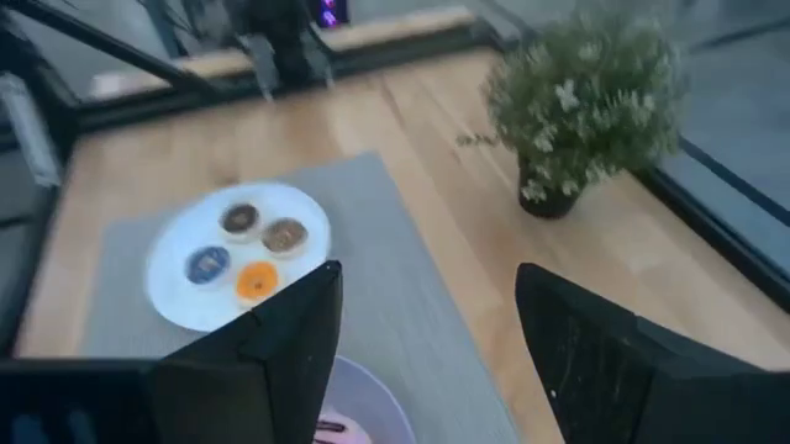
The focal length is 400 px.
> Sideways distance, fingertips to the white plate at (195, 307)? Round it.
I'd say 22 cm to the left.
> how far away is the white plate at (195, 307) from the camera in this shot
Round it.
41 cm from the camera.
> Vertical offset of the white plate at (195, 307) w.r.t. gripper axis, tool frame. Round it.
Approximately 17 cm down.
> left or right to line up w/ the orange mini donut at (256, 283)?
From what I can see, left.
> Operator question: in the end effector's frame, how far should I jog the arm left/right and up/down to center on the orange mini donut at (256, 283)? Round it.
Go 15 cm to the left and 14 cm down.
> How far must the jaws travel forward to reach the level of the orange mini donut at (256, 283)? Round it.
That'd be 26 cm.
